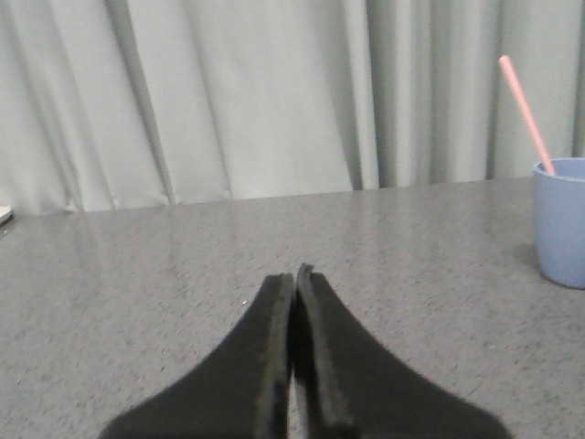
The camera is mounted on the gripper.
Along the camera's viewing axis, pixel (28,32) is 0.630 meters out.
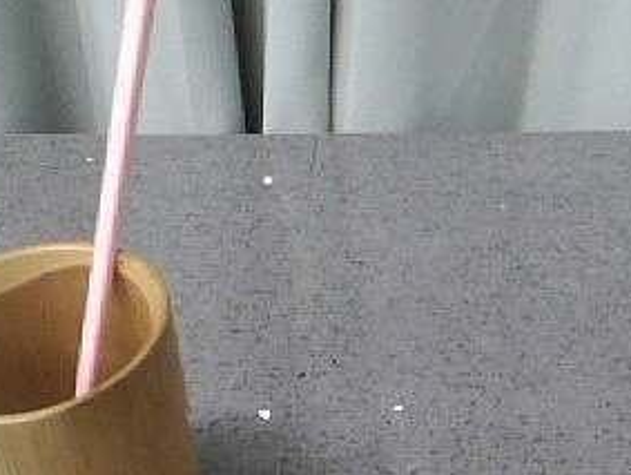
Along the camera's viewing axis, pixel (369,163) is 0.634 meters out.
